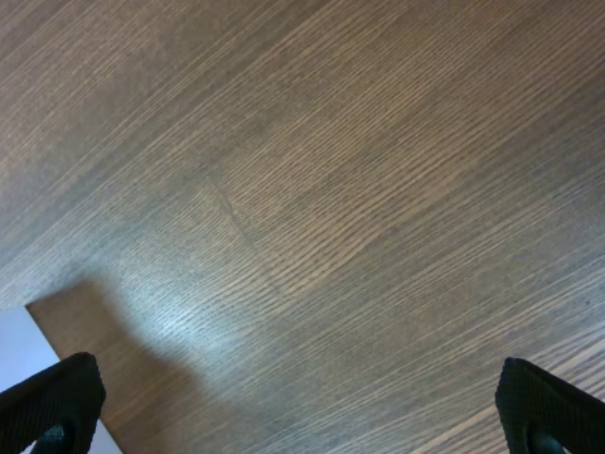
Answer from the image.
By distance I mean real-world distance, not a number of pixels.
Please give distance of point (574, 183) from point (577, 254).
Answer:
41 millimeters
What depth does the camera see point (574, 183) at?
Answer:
235 millimeters
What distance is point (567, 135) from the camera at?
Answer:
235 millimeters
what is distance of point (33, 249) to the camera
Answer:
310 millimeters
